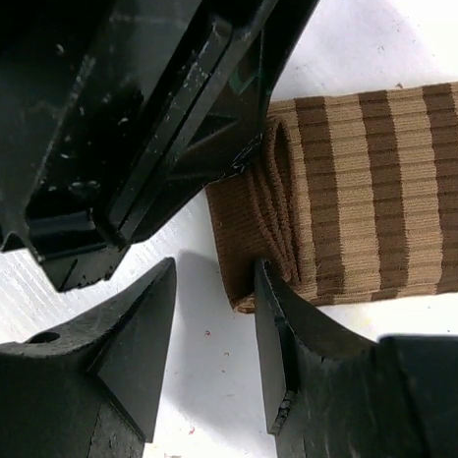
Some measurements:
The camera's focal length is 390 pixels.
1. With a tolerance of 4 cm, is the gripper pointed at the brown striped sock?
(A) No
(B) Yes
(A) No
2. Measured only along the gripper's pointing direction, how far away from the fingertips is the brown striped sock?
2.3 cm
